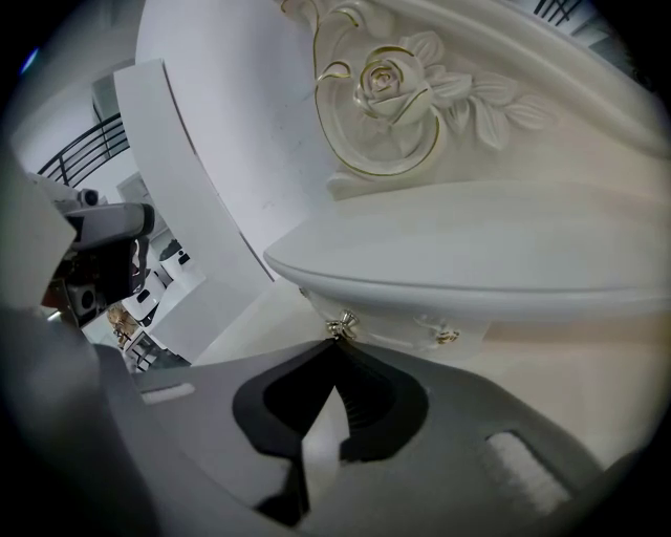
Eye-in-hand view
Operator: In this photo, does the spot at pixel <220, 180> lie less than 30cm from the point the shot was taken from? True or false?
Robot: False.
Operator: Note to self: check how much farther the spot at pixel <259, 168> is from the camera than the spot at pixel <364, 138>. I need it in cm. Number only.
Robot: 19.5
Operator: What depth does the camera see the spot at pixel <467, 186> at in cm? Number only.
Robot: 10.0
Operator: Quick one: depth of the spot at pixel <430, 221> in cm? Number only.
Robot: 8.1
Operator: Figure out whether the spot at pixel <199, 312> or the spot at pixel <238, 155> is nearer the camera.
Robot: spot at pixel <238, 155>
